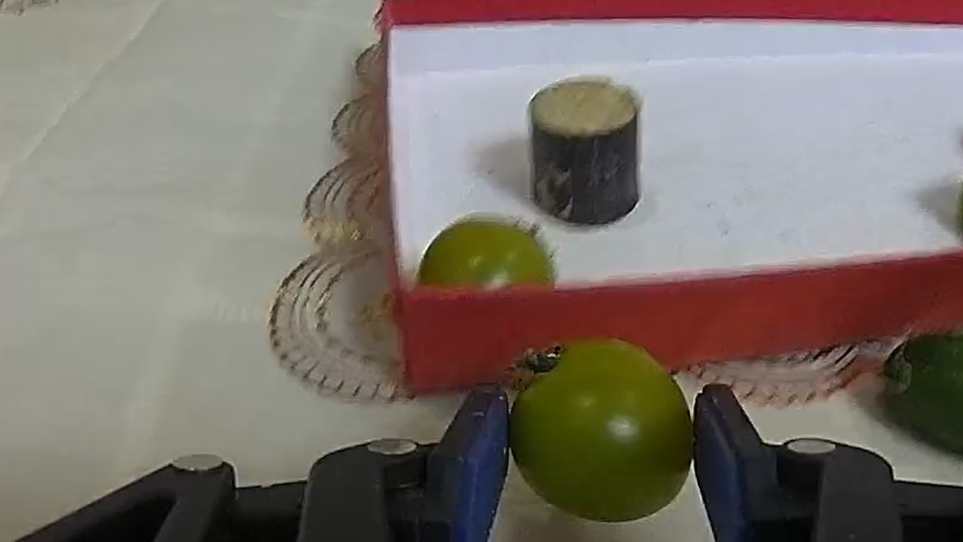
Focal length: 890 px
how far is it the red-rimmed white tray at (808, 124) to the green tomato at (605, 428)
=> 22.6cm
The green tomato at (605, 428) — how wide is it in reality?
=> 3.1cm
